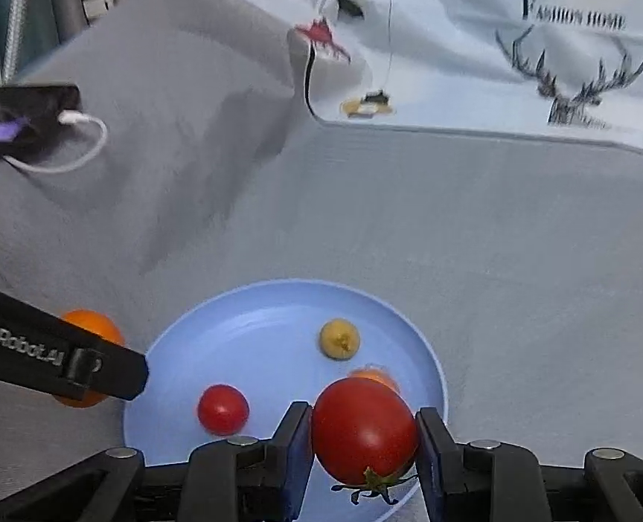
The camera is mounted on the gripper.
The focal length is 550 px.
- How far from the camera would you say the red tomato located at (365, 427) is, in cm? Round it. Write numbers in words.
- twelve centimetres
- Determine the additional camera distance of the surface at (516, 297) over the surface at (224, 488). Report lengths in cm. Round it. Write numbers in words.
- thirty-three centimetres
- is the surface at (374, 319) further away than 50 centimetres from cam
(Y/N)
- N
- Distance, the surface at (224, 488) to the red tomato located at (365, 427), in cm? Round it. Write numbers in words.
- five centimetres
